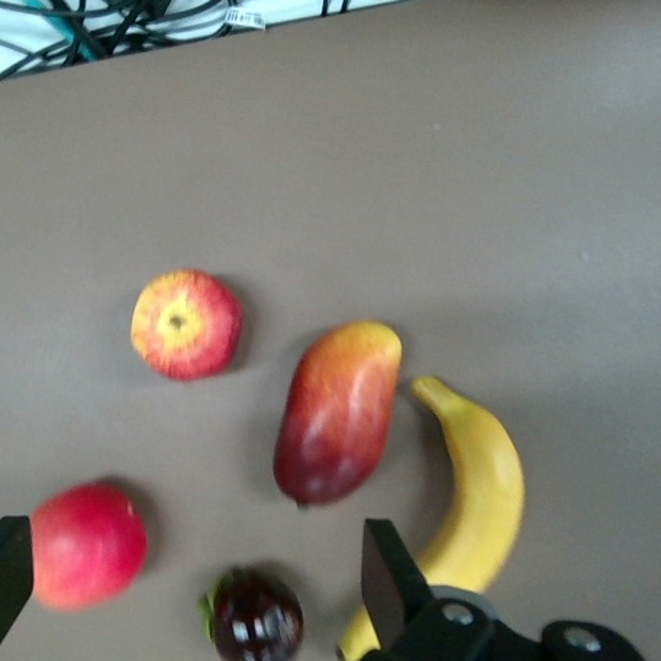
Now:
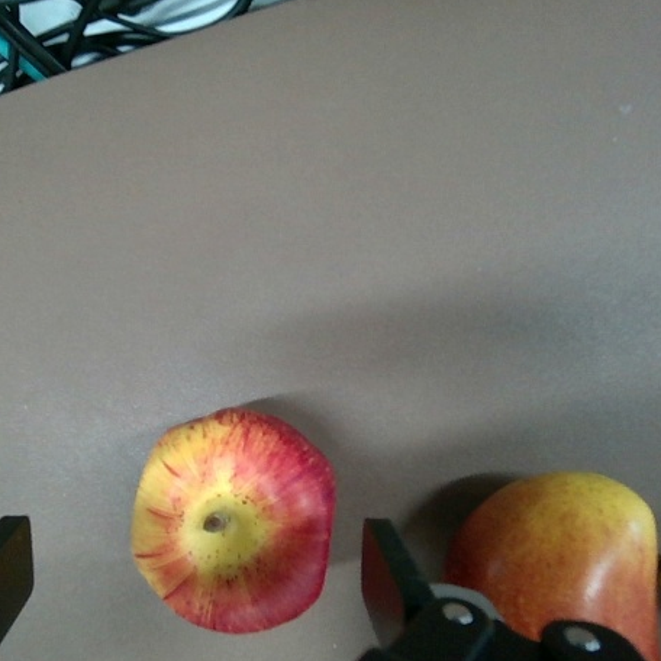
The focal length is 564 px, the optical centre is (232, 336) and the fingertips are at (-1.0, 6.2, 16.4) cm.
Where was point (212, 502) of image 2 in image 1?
[175, 309]
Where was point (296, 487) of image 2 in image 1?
[218, 306]
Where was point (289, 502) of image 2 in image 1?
[213, 313]
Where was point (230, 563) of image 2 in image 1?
[181, 341]
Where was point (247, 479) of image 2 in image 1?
[193, 299]
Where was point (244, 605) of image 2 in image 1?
[186, 362]
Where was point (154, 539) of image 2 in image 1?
[143, 326]
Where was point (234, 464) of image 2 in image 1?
[188, 292]
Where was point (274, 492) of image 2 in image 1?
[206, 307]
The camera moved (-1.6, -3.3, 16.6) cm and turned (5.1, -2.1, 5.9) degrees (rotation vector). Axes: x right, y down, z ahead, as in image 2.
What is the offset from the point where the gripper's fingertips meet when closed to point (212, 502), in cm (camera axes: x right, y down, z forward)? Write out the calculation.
Match in image 1: (175, 309)
Lens distortion: small
Without the rotation = (175, 309) rotated by (-5.1, 2.1, -5.9) degrees = (196, 364)
Shift in y = 364 − 502 = -138 px
Pixels from centre = 364 − 336 = 28 px
Depth = (focal length × move down − pixels from centre × move ahead) / shift = (564 × (-3.3) − 28 × 16.6) / (-138) = (-1861.2 − 464.8) / (-138) = -2326 / (-138) = 16.9 cm
Right of the camera = (x − centre x) × depth / focal length = (212 − 232) × 16.9 / 564 = -0.6 cm
Down from the camera = (y − centre y) × depth / focal length = (502 − 336) × 16.9 / 564 = 5.0 cm
Offset = (right, down, depth) − fingertips = (-0.6, 5.0, 16.9) − (-1.0, 6.2, 16.4) = (0.4, -1.2, 0.5) cm
Would the fingertips close on that exact spot? maybe
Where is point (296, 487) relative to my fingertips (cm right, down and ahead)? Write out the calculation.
Match in image 1: (218, 306)
Lens distortion: small
Without the rotation = (218, 306) rotated by (-5.1, 2.1, -5.9) degrees = (238, 357)
Shift in y = 357 − 487 = -130 px
Pixels from centre = 357 − 336 = 21 px
Depth = (focal length × move down − pixels from centre × move ahead) / shift = (564 × (-3.3) − 21 × 16.6) / (-130) = (-1861.2 − 348.6) / (-130) = -2209.8 / (-130) = 17.0 cm
Right of the camera = (x − centre x) × depth / focal length = (296 − 232) × 17.0 / 564 = 1.9 cm
Down from the camera = (y − centre y) × depth / focal length = (487 − 336) × 17.0 / 564 = 4.6 cm
Offset = (right, down, depth) − fingertips = (1.9, 4.6, 17.0) − (-1.0, 6.2, 16.4) = (2.9, -1.6, 0.6) cm
Would the fingertips close on that exact spot? maybe
